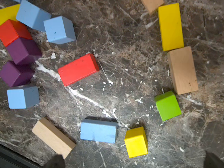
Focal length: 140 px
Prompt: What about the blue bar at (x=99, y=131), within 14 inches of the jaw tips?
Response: Yes

